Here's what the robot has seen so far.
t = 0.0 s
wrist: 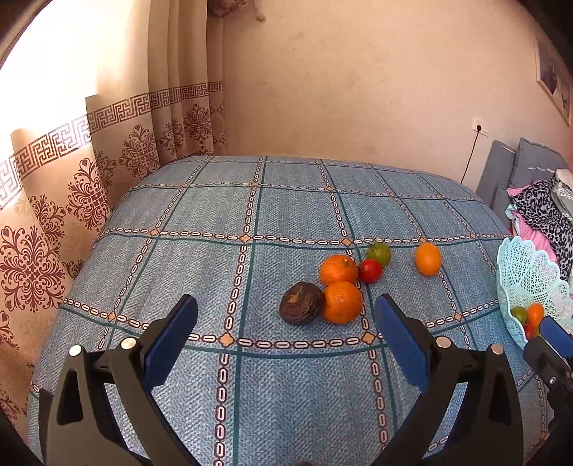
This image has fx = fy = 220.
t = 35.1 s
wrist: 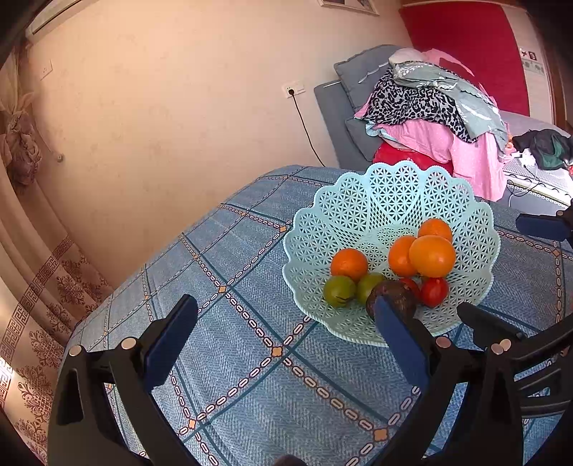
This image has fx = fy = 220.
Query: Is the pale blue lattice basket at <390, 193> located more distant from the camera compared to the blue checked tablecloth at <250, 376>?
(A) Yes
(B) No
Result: A
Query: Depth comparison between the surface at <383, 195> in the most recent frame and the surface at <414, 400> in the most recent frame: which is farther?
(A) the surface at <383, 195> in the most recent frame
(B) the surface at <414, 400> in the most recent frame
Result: A
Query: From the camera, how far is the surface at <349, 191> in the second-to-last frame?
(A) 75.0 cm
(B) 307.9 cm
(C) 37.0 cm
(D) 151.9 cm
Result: C
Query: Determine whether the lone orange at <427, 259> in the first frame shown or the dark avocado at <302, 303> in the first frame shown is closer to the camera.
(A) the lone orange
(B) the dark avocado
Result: B
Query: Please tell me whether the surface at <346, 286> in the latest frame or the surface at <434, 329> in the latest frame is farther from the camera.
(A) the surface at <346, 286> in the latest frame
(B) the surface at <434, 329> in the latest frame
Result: A
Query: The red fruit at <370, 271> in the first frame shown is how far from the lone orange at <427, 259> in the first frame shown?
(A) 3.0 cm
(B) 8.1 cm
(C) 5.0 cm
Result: B
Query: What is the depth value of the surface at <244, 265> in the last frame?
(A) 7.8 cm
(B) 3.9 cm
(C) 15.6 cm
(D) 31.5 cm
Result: D
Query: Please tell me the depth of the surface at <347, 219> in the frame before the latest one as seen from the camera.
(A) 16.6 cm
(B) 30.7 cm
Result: B
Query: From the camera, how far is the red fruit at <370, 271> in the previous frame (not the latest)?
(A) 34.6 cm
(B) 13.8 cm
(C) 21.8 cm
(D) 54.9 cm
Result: C
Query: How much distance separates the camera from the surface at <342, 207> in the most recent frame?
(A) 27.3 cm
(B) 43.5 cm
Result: A
